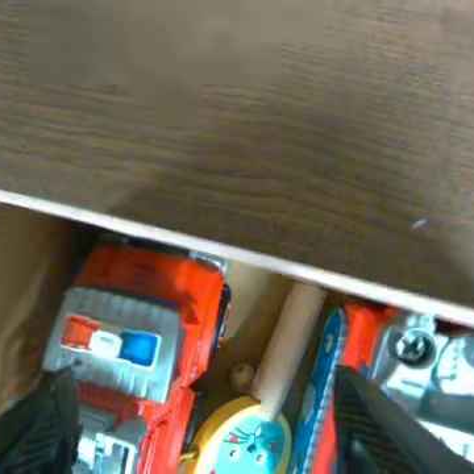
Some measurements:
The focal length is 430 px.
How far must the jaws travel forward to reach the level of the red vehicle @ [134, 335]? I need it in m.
0.035 m
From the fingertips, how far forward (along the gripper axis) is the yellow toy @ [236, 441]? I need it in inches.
1.9 in
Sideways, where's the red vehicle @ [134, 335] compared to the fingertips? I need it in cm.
1.8 cm left
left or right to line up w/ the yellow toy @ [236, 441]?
Right
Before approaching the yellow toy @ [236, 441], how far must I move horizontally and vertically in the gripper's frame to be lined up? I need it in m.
0.017 m right, 0.073 m down
